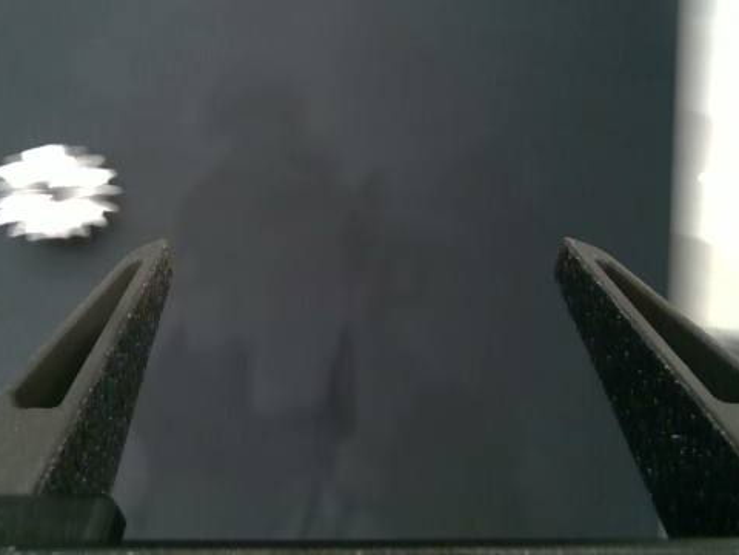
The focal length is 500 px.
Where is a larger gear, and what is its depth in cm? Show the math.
Location: (50, 195)
Edges: (49, 146), (55, 238)
Size in the image = √((55 - 49)² + (238 - 146)²) = 92 px
Actual size ≈ 5.3 cm
Depth = focal length × actual size / size in the image = 500 × 5.3 / 92 = 28.8 cm
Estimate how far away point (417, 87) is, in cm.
34.2
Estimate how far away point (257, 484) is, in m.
0.295
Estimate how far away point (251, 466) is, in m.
0.295
